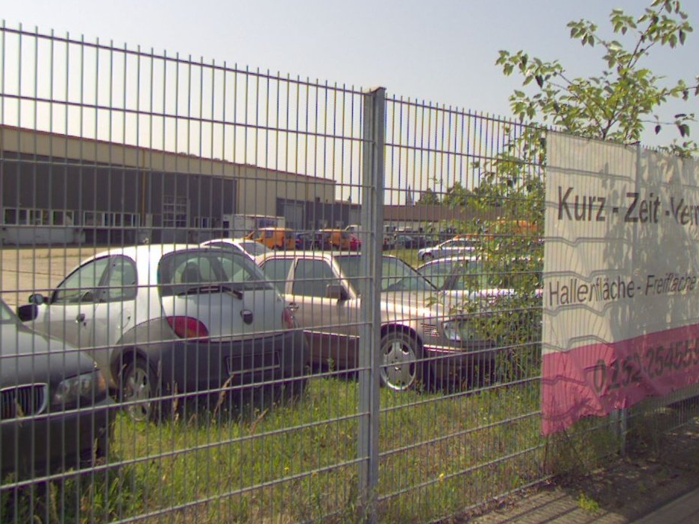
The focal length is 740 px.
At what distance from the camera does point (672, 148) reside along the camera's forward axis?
5513 millimetres

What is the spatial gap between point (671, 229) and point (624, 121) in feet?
2.80

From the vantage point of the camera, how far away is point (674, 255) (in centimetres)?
559

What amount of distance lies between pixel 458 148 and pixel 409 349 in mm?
3769

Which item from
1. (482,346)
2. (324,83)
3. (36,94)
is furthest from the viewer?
(482,346)

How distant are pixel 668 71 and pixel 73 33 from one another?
13.9ft

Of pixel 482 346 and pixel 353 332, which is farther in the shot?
pixel 353 332

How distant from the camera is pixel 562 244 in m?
4.52

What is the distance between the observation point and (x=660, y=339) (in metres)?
5.55

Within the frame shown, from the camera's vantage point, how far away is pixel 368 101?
3.27m

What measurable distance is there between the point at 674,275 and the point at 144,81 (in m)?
4.36

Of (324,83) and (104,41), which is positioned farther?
(324,83)

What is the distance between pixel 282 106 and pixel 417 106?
79 cm

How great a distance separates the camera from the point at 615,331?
498cm

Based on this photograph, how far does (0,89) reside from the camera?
7.23 feet

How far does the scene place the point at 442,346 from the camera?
6.82 metres

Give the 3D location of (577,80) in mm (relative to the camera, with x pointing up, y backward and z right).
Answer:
(1338, -5753, 1724)

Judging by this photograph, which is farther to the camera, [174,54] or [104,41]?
[174,54]

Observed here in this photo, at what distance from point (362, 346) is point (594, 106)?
123 inches

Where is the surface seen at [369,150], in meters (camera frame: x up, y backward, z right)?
(0.49, -3.36, 0.09)

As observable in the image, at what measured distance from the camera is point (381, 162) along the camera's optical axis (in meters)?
3.36

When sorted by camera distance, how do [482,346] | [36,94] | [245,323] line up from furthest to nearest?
1. [482,346]
2. [245,323]
3. [36,94]

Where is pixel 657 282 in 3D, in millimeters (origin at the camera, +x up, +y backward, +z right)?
(-140, -5449, 2179)
